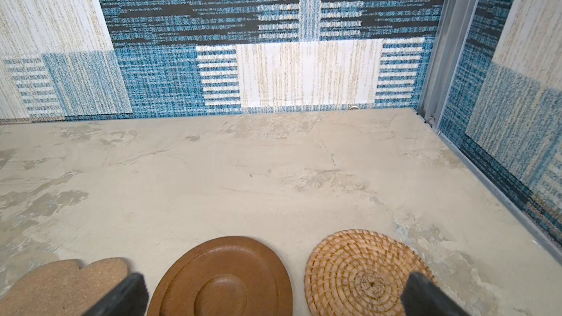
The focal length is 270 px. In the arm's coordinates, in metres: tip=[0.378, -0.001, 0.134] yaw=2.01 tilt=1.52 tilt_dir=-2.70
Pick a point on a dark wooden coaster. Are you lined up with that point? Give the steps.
Dark wooden coaster: pixel (221, 307)
Spot straight below the gripper: below the picture
Gap right in the picture ~ -0.044 m
Gap up in the picture ~ 0.062 m
Picture right, in the arm's axes = (cos(yaw), sin(yaw)) = (cos(2.01), sin(2.01)) = (-0.425, 0.905)
Picture up, in the arm's axes = (-sin(yaw), cos(yaw)) = (-0.905, -0.425)
Move = gap right * picture right + gap up * picture up = -0.044 * (-0.425, 0.905) + 0.062 * (-0.905, -0.425) = (-0.037, -0.066) m
New position = tip + move = (0.378, -0.001) + (-0.037, -0.066) = (0.341, -0.067) m
Length of the move = sqrt((-0.037)**2 + (-0.066)**2) = 0.076 m
Lined up (within 0.02 m)? 0.076 >= 0.02, so no
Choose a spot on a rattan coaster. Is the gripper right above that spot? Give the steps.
Rattan coaster: pixel (362, 265)
Spot straight below the gripper: below the picture
Gap right in the picture ~ 0.073 m
Gap up in the picture ~ 0.090 m
Picture right, in the arm's axes = (cos(yaw), sin(yaw)) = (cos(2.01), sin(2.01)) = (-0.425, 0.905)
Picture up, in the arm's axes = (-sin(yaw), cos(yaw)) = (-0.905, -0.425)
Move = gap right * picture right + gap up * picture up = 0.073 * (-0.425, 0.905) + 0.090 * (-0.905, -0.425) = (-0.112, 0.028) m
New position = tip + move = (0.378, -0.001) + (-0.112, 0.028) = (0.266, 0.027) m
Length of the move = sqrt((-0.112)**2 + 0.028**2) = 0.115 m
Lined up (within 0.02 m)? 0.115 >= 0.02, so no
